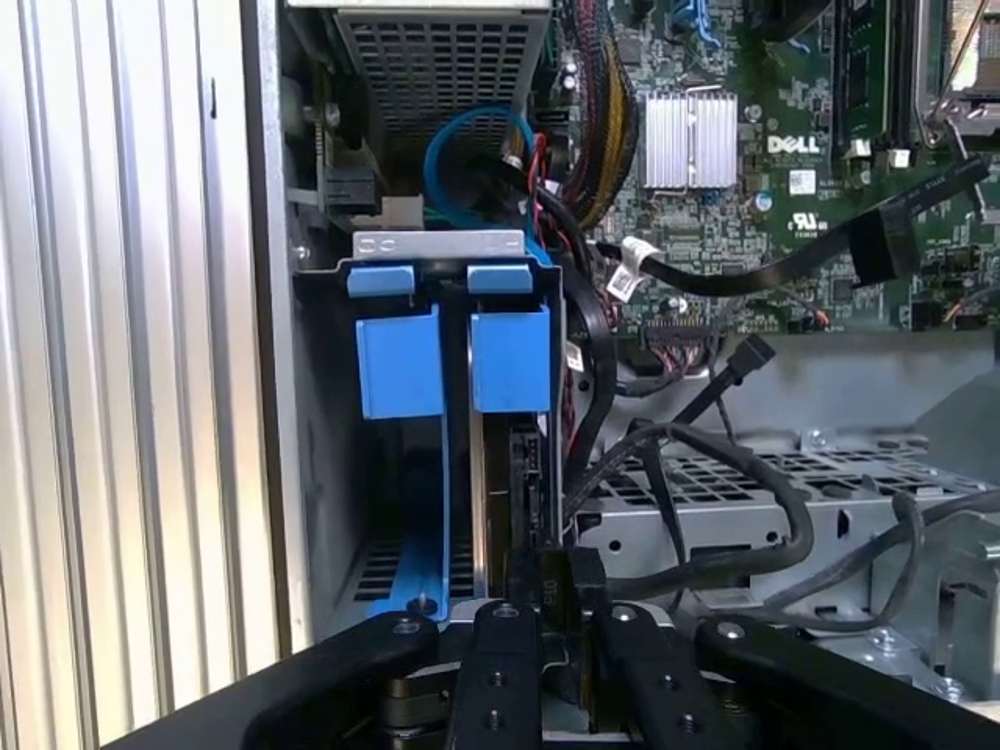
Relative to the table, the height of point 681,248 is 1.6 cm.
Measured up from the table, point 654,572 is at 9.2 cm.
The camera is 31.4 cm above the table.
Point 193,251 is 0.0 cm above the table.
